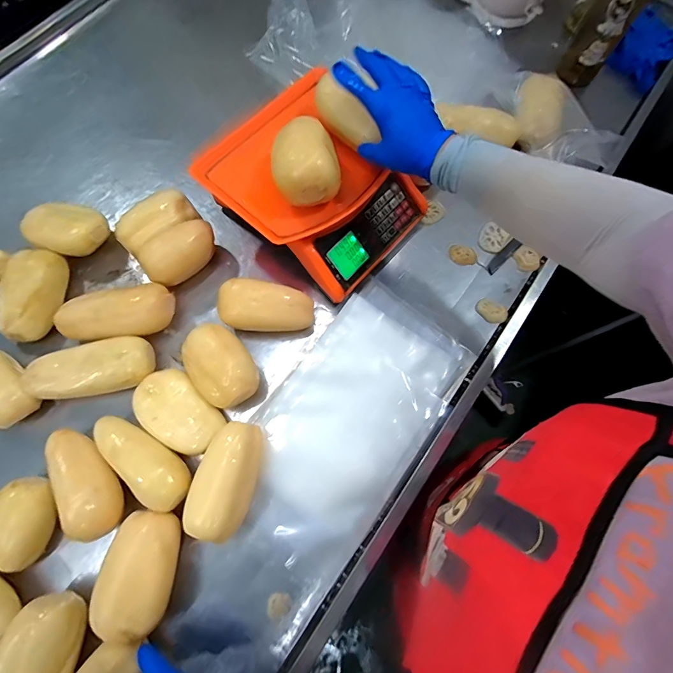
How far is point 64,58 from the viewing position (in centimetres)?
75.8

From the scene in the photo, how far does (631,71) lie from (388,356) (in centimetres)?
77.5

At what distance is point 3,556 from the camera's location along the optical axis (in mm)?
464

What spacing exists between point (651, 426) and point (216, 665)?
56.6 cm

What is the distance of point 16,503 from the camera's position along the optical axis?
1.545 ft

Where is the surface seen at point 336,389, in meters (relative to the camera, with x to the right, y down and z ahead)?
(0.000, 0.079, 0.559)

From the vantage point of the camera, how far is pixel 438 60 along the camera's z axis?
80.9cm

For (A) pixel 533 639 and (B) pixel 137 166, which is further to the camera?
(B) pixel 137 166

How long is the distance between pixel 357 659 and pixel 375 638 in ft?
0.251

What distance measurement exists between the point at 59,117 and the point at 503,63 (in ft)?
2.961

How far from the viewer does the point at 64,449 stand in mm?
478

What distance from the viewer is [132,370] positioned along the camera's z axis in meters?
0.526

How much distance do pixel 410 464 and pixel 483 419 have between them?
0.899 m

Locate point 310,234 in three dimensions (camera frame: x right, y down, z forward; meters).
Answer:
(-0.037, -0.145, 0.527)

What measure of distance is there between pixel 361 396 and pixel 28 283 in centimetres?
52.6

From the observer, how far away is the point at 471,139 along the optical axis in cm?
40.9

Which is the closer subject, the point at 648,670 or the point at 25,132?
the point at 648,670

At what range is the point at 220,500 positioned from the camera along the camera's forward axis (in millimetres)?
458

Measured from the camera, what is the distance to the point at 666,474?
8.18 inches

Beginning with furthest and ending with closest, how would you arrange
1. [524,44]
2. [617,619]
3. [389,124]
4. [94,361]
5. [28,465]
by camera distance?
[524,44]
[28,465]
[94,361]
[389,124]
[617,619]

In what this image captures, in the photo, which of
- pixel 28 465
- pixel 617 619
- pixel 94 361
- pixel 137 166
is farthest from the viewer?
pixel 137 166

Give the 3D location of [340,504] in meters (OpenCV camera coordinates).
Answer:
(0.006, 0.237, 0.526)

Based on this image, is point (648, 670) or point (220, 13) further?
point (220, 13)
